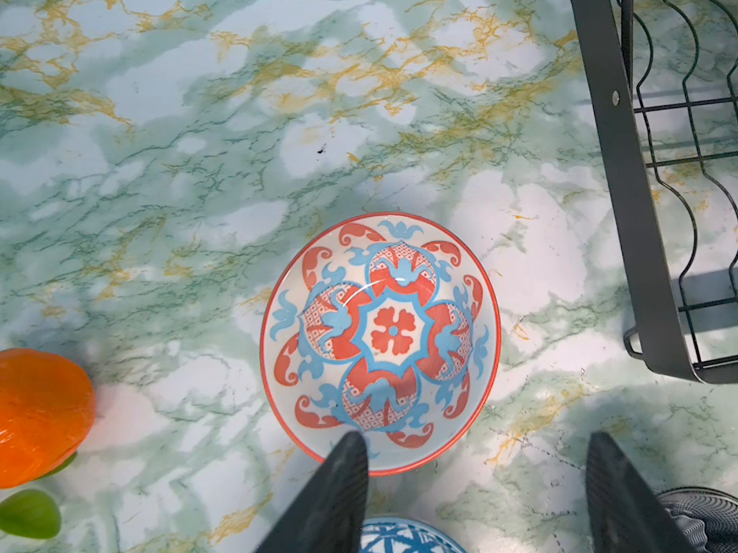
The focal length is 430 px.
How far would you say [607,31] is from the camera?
221 millimetres

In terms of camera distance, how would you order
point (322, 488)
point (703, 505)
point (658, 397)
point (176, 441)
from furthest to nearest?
point (176, 441) → point (658, 397) → point (703, 505) → point (322, 488)

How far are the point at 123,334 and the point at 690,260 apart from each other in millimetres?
369

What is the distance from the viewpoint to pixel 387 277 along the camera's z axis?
280 millimetres

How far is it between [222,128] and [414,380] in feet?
0.68

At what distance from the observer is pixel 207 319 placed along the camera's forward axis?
30.7 cm

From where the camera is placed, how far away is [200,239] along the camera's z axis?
0.31 m

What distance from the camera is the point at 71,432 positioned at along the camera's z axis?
28.4 centimetres

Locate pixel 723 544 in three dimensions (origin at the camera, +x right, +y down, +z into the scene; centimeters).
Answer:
(19.7, 14.2, 22.3)

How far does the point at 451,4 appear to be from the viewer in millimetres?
301

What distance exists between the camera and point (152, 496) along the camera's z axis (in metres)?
0.30

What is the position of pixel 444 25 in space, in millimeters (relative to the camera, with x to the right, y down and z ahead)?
(56, -177, 301)

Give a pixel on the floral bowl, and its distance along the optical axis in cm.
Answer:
(378, 342), 28.3 cm

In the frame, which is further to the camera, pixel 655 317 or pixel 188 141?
pixel 188 141

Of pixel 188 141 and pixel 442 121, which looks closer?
pixel 442 121

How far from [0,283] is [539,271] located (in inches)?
13.38

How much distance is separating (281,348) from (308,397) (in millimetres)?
29

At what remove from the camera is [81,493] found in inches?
12.14
